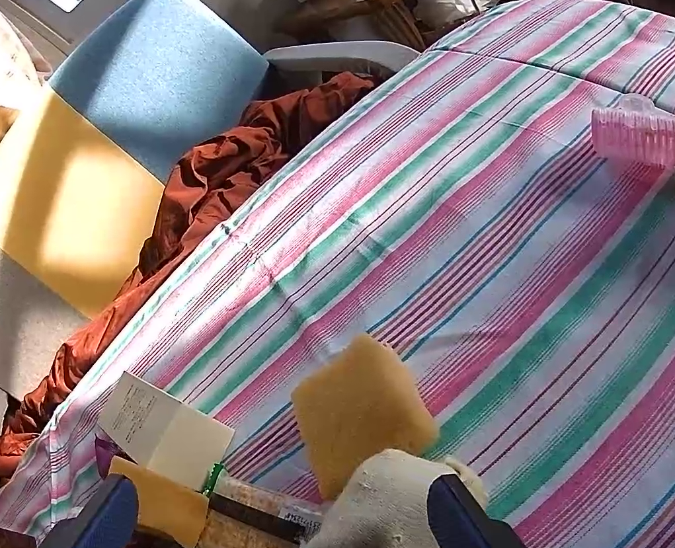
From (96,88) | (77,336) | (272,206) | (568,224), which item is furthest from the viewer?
(96,88)

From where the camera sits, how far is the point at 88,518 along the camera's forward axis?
2.66 inches

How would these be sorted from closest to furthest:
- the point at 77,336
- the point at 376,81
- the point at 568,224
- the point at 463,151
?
the point at 568,224, the point at 463,151, the point at 77,336, the point at 376,81

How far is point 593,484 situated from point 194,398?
0.277 meters

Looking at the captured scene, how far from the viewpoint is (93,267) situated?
849mm

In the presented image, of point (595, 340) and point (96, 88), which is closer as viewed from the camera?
point (595, 340)

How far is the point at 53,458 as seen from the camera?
36.3 centimetres

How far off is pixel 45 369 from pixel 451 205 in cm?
108.7

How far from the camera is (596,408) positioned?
0.486ft

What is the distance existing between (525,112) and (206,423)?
0.337m

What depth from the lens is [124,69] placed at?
0.746 meters

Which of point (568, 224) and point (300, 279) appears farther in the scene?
point (300, 279)

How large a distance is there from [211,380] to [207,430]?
64 mm

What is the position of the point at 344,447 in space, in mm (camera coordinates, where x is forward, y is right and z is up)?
(165, 4, -75)

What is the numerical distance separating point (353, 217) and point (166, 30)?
781 millimetres

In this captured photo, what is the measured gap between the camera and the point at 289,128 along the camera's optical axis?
0.605 metres

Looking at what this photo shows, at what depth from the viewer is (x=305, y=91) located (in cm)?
60.1

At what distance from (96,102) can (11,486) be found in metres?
0.791

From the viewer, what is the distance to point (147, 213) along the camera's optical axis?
2.820 feet

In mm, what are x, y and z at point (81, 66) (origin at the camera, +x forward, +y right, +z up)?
(709, -543, 516)

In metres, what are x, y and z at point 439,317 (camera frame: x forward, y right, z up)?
(0.226, 0.059, -0.023)

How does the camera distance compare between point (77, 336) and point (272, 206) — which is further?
point (77, 336)

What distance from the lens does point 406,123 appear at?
0.365 metres
